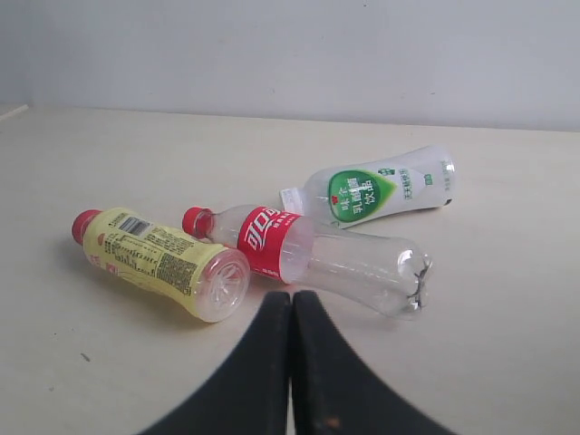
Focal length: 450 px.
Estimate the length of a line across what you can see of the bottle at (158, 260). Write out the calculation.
Actual size ≈ 5.7 cm
Endpoints: (148, 289), (170, 228)
Apparent size = √((170 − 148)² + (289 − 228)²) = 65 px
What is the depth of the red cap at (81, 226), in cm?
46.4
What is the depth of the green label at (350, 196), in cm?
45.0
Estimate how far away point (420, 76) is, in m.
0.627
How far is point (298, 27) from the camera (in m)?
0.653
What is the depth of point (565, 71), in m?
0.556
